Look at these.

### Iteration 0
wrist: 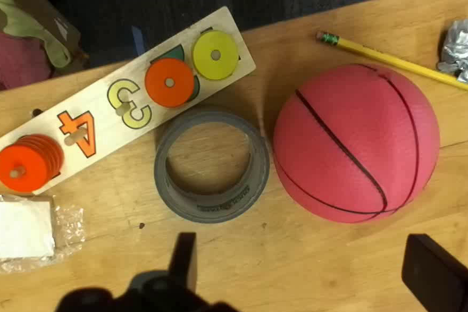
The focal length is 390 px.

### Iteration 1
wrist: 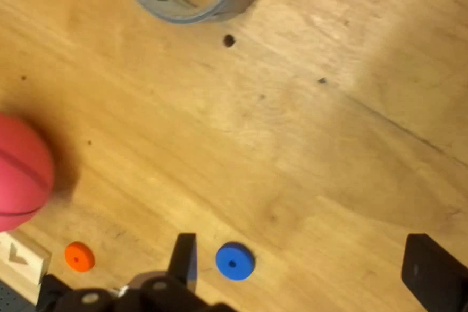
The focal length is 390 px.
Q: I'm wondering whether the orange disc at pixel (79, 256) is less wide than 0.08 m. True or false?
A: True
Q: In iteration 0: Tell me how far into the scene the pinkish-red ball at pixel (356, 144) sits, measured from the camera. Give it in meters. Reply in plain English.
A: About 0.244 m.
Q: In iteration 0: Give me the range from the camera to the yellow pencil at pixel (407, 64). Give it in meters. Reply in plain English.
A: Around 0.337 m.
